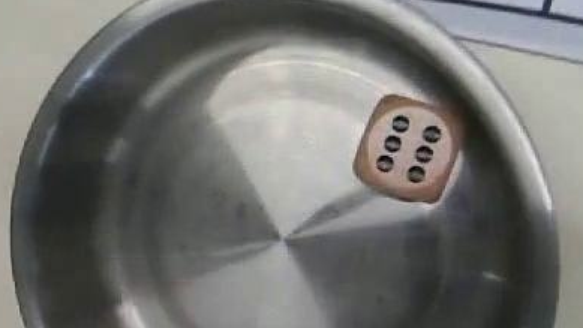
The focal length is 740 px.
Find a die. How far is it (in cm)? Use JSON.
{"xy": [409, 147], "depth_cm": 22.8}
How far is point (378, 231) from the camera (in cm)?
26.3
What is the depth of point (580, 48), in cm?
23.6
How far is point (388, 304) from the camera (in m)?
0.265
